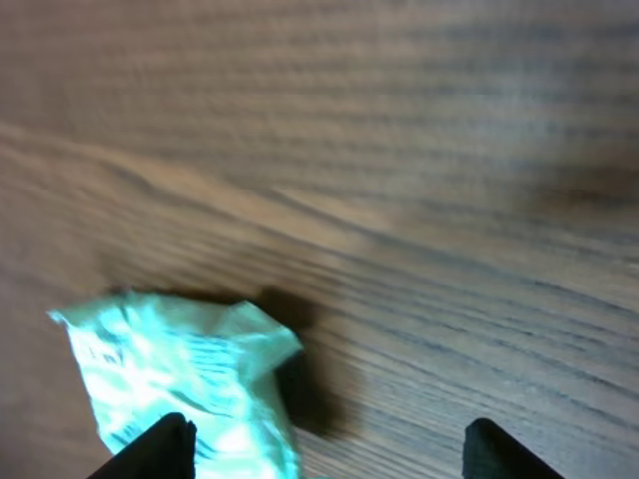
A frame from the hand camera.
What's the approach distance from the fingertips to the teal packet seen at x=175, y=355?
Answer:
about 5.9 cm
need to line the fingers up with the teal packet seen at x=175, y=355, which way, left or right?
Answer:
left
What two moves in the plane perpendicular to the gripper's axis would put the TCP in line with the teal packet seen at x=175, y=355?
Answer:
5.5 cm left / 2.1 cm down
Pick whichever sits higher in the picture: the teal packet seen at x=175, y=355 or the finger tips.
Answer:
the teal packet seen at x=175, y=355
